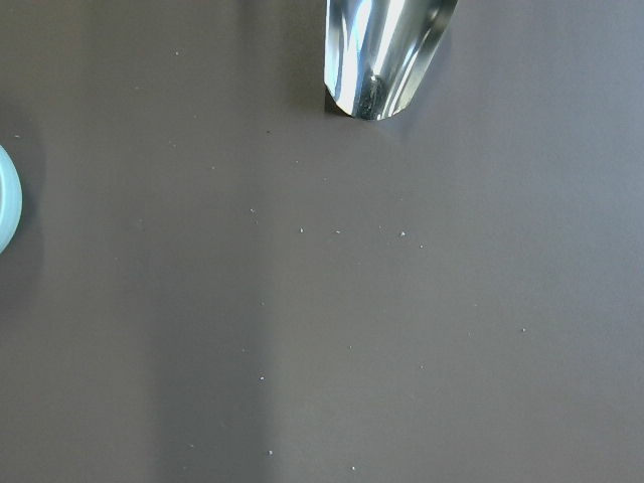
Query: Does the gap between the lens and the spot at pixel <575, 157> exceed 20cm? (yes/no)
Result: yes
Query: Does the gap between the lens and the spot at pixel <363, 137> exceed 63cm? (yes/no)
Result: no
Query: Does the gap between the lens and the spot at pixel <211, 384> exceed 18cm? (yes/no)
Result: yes
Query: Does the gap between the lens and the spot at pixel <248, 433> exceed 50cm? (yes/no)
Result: no
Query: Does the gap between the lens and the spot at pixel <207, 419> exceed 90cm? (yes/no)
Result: no
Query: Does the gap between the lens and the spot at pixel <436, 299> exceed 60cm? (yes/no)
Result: no
